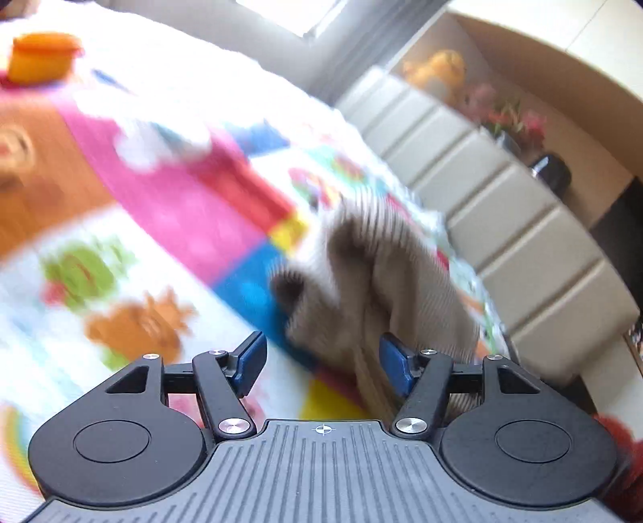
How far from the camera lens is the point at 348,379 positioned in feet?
0.691

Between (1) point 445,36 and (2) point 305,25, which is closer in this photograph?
(1) point 445,36

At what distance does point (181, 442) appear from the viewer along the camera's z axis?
0.174 ft

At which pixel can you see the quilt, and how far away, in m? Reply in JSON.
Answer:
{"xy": [169, 209], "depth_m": 0.212}

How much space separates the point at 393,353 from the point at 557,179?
1315mm

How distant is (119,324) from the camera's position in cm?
13.0

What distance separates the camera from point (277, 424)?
0.061 meters

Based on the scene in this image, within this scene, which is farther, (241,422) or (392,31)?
(392,31)

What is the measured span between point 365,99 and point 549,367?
4.018ft

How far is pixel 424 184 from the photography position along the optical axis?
34.67 inches

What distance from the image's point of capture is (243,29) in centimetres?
147.1

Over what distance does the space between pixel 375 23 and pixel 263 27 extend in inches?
30.34

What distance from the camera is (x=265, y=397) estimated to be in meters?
0.158

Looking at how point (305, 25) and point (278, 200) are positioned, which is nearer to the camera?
point (278, 200)

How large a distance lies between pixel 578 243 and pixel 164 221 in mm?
799

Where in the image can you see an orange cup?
[40,58]

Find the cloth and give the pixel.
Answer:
[382,290]

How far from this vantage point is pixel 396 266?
155 mm

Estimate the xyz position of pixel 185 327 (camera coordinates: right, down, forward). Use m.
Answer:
(-0.078, 0.035, 0.157)

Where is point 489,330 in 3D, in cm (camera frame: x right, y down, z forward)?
(31.6, 12.0, 49.1)
